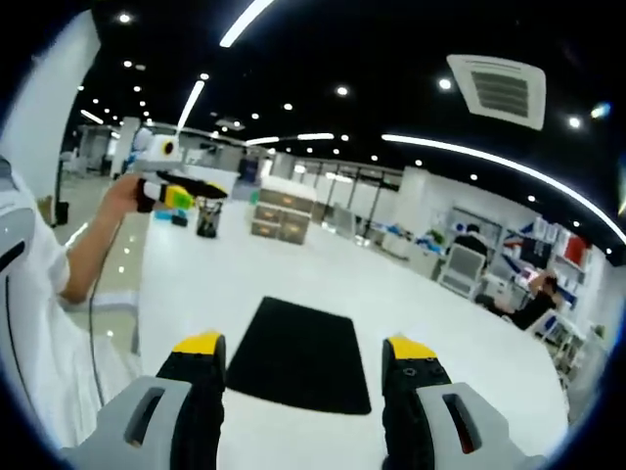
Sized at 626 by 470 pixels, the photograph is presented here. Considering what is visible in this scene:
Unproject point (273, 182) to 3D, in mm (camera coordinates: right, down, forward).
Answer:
(-143, -244, 815)

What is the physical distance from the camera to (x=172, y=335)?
0.784ft

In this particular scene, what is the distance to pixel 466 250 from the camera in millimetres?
1737

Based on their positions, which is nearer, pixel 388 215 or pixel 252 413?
pixel 252 413

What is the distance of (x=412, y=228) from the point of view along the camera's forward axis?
4.818 meters

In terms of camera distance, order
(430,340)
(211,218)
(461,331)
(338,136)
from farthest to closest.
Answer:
1. (338,136)
2. (211,218)
3. (461,331)
4. (430,340)

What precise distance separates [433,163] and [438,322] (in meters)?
5.236

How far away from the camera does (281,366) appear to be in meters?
0.260

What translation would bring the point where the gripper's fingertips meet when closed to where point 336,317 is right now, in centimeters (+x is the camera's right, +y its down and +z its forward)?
(5.2, 11.0, 30.4)

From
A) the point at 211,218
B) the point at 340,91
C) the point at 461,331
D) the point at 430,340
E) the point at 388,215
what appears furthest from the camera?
the point at 388,215

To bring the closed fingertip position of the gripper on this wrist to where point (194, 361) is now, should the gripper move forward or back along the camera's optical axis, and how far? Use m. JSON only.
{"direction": "back", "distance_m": 0.056}

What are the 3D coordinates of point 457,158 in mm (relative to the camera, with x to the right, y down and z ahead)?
(3341, -1893, 3478)

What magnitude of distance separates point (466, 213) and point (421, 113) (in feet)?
9.078

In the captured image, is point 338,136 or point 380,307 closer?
point 380,307

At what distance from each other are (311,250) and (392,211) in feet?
16.391

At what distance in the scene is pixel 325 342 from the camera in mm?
340

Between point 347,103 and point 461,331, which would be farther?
point 347,103

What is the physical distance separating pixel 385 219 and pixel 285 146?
365.7 cm

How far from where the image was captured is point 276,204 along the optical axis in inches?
31.35

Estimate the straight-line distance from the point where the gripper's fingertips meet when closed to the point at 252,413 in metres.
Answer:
0.166

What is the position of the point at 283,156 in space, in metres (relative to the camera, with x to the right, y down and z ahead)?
(-0.767, -2.634, 5.918)

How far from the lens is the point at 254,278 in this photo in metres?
0.499

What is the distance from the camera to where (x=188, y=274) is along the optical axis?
1.353 ft

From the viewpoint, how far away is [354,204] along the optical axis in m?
5.831

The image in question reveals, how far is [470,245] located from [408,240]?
3.418 feet

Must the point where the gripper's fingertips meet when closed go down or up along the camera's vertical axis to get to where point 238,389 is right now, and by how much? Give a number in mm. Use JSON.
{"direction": "down", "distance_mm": 127}

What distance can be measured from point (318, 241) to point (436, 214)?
184.24 inches
